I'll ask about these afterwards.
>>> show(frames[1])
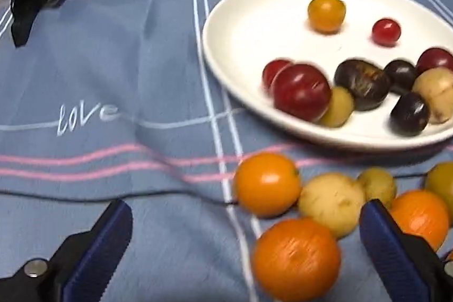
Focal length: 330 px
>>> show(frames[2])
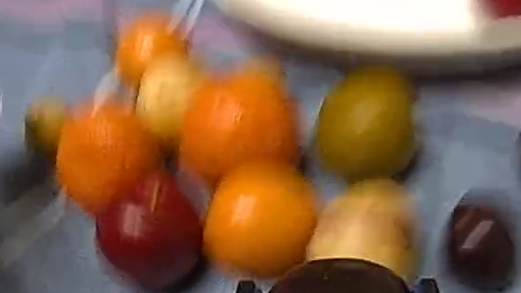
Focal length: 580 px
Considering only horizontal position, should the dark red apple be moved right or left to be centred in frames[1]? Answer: Left.
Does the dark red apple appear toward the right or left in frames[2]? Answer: Left.
